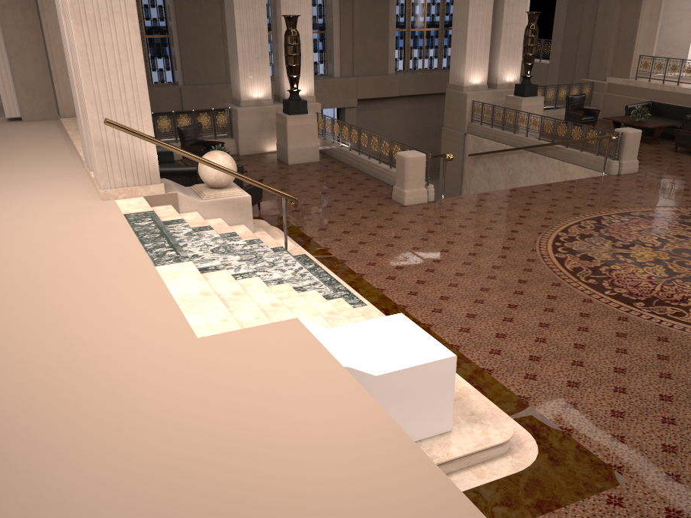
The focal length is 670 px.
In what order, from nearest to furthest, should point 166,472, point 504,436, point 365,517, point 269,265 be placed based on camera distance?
point 365,517 → point 166,472 → point 504,436 → point 269,265

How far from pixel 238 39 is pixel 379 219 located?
6266mm

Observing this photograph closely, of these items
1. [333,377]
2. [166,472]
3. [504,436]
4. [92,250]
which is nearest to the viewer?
[166,472]

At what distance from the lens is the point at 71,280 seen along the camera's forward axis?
5.83 metres

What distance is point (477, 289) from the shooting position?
8008 mm

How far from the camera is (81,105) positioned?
27.3 ft

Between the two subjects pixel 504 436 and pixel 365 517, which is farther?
pixel 504 436

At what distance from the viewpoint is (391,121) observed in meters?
24.7

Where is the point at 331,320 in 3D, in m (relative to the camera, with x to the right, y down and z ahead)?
(-0.13, 0.57, 6.21)

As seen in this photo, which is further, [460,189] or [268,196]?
[460,189]

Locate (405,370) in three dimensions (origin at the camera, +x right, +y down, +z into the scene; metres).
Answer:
(0.42, 0.78, 4.65)

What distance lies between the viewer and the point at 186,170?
11.2 meters

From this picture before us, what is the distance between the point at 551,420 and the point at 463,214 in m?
5.85

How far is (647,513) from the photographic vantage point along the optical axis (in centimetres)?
435

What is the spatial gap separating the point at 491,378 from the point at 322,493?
321cm

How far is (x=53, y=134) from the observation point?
39.9 feet

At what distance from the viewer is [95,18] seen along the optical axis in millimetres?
7597

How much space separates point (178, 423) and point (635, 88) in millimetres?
17681

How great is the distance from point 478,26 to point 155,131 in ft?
26.9

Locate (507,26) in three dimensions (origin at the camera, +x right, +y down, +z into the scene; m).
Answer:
(4.05, -5.74, 17.35)

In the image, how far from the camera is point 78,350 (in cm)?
462

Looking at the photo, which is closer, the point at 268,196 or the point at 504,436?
the point at 504,436

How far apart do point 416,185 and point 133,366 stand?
25.2 feet
